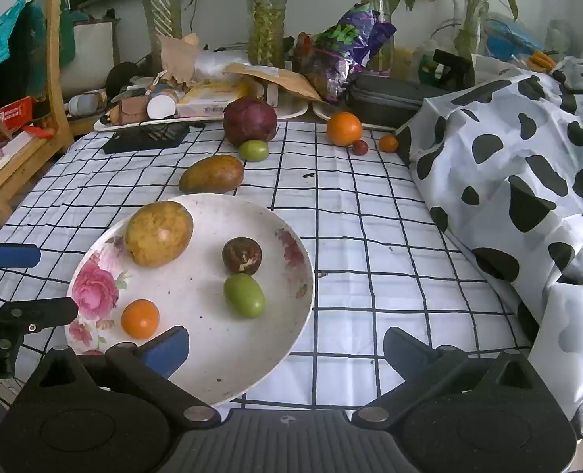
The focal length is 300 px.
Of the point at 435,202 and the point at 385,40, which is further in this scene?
the point at 385,40

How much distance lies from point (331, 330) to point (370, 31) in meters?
0.50

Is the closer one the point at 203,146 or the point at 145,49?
the point at 203,146

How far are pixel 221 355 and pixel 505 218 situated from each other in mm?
286

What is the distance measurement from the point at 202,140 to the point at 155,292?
281 millimetres

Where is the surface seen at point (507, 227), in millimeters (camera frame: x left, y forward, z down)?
(-210, 234, -13)

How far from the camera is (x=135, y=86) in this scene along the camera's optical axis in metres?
0.58

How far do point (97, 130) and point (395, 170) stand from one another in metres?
0.54

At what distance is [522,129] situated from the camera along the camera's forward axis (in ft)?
1.00

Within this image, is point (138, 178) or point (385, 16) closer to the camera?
point (138, 178)

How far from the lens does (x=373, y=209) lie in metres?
0.32

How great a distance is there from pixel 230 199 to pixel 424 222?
210 mm

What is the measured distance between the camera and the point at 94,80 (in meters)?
0.78

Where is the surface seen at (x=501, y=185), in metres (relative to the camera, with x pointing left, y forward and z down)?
(-0.226, 0.260, -0.060)

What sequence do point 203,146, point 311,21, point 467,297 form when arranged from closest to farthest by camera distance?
point 467,297, point 203,146, point 311,21

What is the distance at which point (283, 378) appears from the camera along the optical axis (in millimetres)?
187

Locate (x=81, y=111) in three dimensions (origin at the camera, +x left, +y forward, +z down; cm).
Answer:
(70.3, 75.5, -43.9)

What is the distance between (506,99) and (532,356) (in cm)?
35.4

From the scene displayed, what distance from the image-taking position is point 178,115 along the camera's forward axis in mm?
474

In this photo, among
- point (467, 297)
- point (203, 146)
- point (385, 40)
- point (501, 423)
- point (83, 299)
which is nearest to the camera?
point (501, 423)

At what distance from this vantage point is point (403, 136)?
41.3 cm

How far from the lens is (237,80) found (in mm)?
523

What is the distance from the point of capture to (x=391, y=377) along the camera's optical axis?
0.19 m
